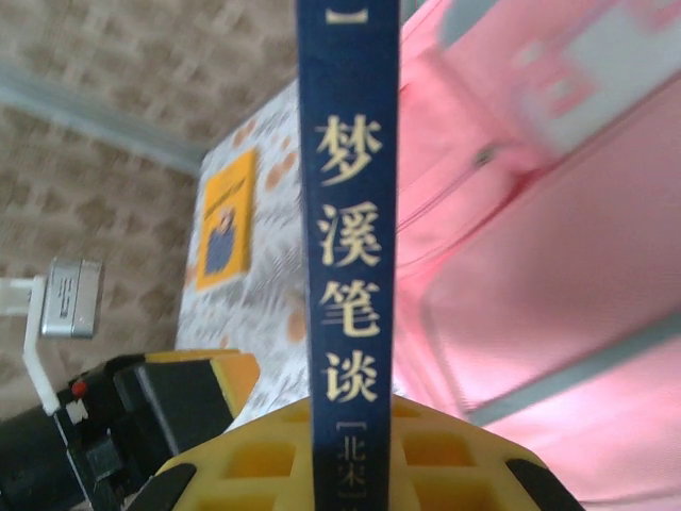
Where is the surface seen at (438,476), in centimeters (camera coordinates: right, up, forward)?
(1.4, -3.1, 5.9)

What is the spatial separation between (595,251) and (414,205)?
4.69 inches

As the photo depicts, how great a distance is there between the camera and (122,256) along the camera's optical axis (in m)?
0.77

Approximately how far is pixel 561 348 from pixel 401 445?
16.6 cm

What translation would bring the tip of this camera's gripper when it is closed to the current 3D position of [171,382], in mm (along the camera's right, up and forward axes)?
(-89, -29, 118)

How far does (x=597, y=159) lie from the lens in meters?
0.21

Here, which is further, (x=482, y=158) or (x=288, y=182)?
(x=288, y=182)

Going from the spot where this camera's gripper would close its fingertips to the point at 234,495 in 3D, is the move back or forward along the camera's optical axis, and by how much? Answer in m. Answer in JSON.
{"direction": "back", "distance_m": 0.037}

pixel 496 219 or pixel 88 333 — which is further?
pixel 496 219

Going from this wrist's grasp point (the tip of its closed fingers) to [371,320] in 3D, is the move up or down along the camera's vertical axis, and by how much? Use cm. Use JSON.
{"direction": "up", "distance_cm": 2.8}

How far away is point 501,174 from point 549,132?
3.4 cm

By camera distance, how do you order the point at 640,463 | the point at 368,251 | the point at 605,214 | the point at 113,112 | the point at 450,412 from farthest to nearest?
the point at 113,112
the point at 450,412
the point at 605,214
the point at 640,463
the point at 368,251

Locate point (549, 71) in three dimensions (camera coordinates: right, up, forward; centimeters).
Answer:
(12.2, 10.9, 24.4)

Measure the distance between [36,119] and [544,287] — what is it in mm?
858

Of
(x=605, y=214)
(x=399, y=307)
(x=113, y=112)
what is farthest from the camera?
(x=113, y=112)

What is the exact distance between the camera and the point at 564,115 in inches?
9.15

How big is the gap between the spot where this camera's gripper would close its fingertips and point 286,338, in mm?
412

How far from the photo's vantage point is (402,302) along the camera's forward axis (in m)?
0.29

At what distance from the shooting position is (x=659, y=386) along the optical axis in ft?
0.57

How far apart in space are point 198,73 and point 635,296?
701 mm

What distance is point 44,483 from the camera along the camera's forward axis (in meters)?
0.19

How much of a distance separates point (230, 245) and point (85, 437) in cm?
45.7

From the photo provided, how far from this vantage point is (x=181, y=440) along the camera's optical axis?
208 mm

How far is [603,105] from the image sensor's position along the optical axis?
0.22m

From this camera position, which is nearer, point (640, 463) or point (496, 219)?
point (640, 463)

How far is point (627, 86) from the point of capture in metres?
0.21

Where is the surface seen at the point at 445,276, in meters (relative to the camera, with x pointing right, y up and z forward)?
(0.064, -0.013, 0.260)
